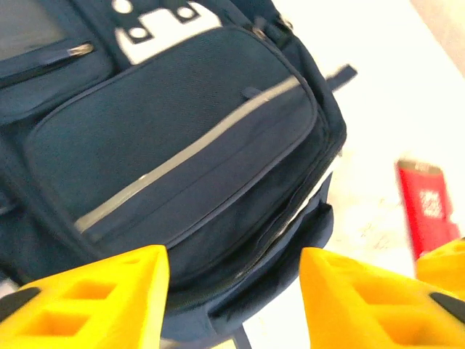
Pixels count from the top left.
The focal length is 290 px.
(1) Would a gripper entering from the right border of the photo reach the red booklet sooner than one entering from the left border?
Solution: yes
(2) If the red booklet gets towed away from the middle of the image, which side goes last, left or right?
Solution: left
